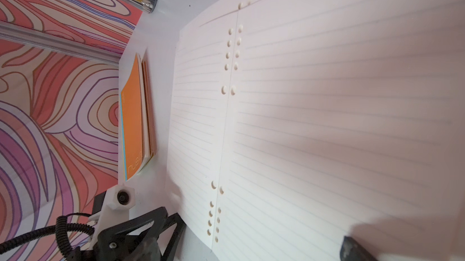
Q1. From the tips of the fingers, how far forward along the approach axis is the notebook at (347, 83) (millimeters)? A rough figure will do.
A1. 39 mm

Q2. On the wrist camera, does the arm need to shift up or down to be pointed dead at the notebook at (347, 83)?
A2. up

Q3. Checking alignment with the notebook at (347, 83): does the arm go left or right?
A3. right

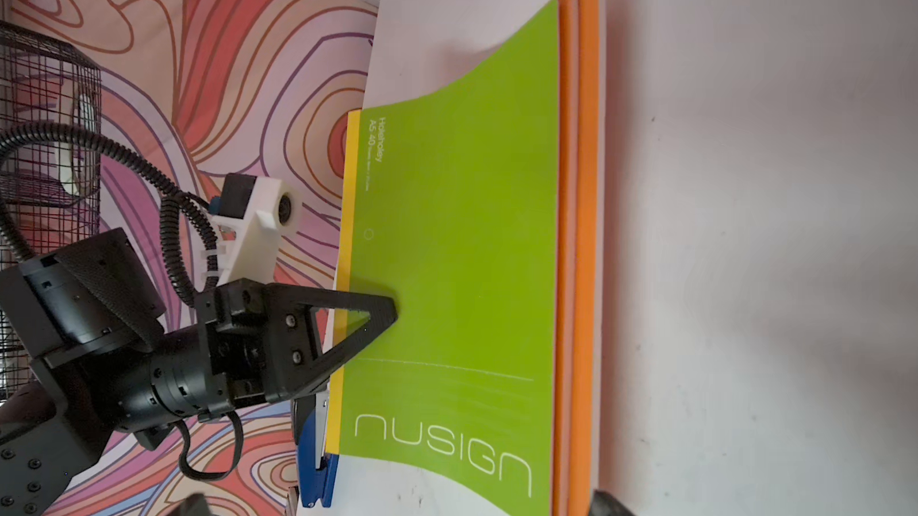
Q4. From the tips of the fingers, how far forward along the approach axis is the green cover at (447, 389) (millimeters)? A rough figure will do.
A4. 111 mm

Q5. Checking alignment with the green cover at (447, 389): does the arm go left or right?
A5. right

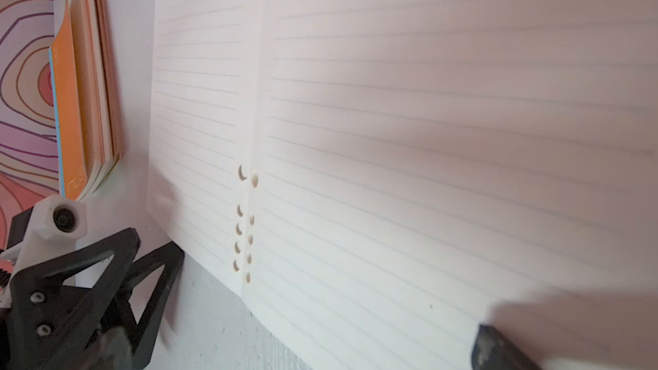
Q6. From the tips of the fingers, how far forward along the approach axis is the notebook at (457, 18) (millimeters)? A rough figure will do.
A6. 42 mm

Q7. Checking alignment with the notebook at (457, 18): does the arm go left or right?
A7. right

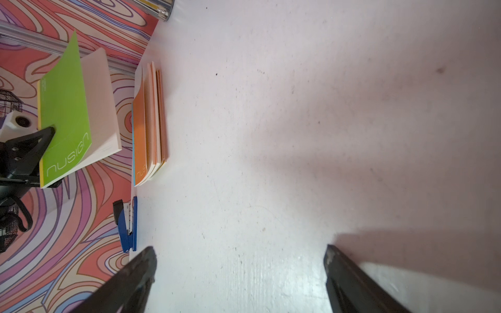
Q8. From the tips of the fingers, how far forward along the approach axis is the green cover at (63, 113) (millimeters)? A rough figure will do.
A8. 227 mm

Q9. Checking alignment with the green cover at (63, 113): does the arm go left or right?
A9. left

